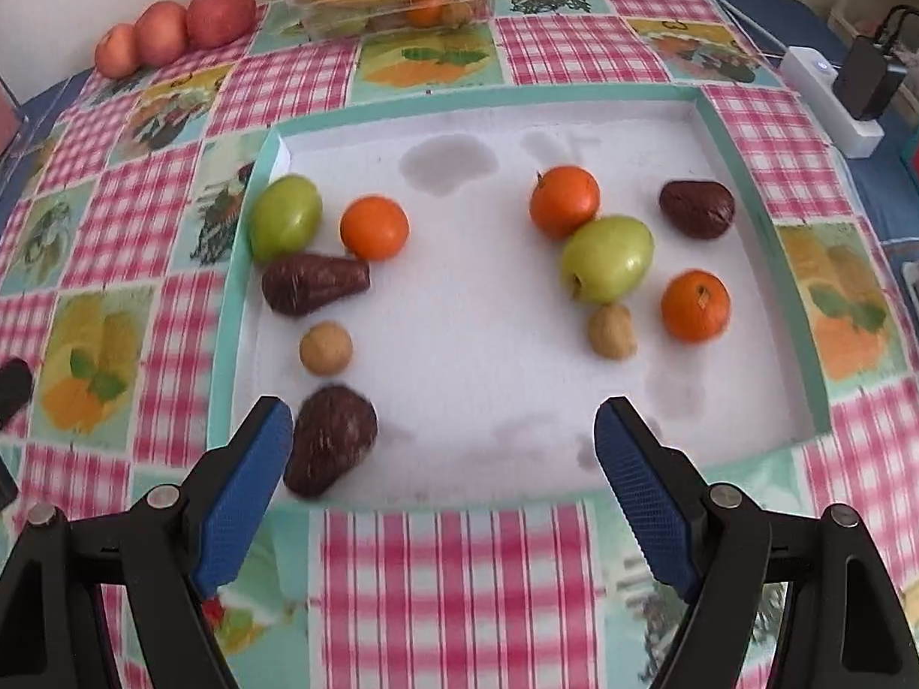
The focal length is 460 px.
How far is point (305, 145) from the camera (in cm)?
29.6
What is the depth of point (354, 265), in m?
0.231
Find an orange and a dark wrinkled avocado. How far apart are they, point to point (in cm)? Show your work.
Orange: at (373, 227), depth: about 23.1 cm
Dark wrinkled avocado: at (698, 210), depth: about 21.5 cm
Offset across the image: about 17.1 cm
Depth offset = 23.1 - 21.5 = 1.6 cm
Straight-line distance = sqrt(offset across the image^2 + depth offset^2) = sqrt(17.1^2 + 1.6^2) = 17.2 cm
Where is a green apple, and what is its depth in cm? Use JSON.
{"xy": [607, 254], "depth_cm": 19.8}
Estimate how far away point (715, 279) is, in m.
0.194
